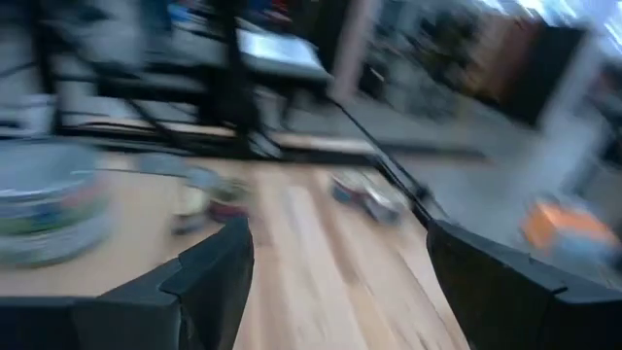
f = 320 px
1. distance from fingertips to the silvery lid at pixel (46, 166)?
around 24.6 centimeters
